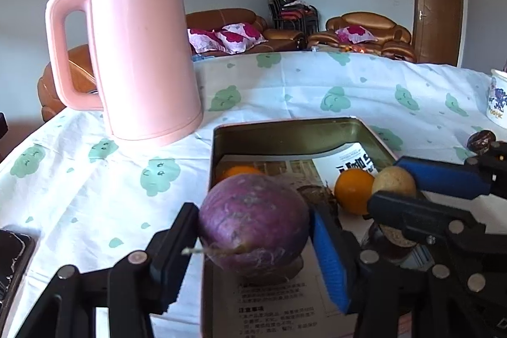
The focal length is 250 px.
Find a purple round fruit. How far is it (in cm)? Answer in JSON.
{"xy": [254, 220], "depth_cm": 9.3}
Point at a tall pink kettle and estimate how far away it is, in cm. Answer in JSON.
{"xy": [146, 95], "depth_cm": 27.8}
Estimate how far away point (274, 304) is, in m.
0.134
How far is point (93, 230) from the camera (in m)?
0.184
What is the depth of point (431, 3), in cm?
283.3
